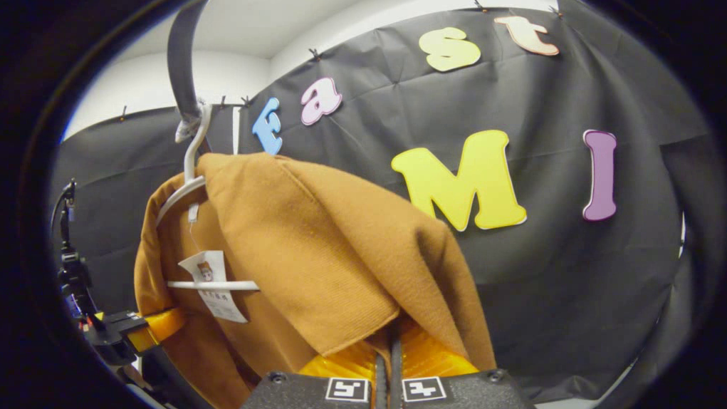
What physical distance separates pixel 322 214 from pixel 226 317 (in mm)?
173

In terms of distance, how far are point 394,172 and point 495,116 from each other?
1.171ft

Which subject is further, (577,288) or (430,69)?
(430,69)

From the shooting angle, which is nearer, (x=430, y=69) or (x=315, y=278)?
(x=315, y=278)

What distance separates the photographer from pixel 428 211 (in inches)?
23.93

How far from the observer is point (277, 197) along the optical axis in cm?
10.9

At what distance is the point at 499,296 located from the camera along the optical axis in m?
0.524

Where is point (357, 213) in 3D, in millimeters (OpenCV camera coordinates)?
(-3, 4, 100)

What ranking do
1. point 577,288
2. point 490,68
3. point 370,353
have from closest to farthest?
point 370,353 < point 577,288 < point 490,68

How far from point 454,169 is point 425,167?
0.271 feet

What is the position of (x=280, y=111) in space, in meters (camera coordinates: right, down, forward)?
(-0.409, -0.514, 0.976)

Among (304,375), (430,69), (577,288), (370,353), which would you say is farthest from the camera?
(430,69)

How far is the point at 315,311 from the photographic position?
0.293 ft

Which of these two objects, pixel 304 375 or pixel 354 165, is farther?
pixel 354 165

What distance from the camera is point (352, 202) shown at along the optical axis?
0.104 metres

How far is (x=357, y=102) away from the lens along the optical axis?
76.2cm

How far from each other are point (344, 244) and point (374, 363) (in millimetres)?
64

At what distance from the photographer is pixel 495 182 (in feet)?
1.725

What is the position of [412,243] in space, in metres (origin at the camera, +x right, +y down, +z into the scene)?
(0.021, 0.018, 0.093)

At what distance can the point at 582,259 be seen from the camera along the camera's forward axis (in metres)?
0.404

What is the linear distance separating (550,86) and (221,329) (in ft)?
3.021

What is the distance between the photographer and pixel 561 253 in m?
0.442

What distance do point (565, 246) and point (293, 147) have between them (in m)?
1.039
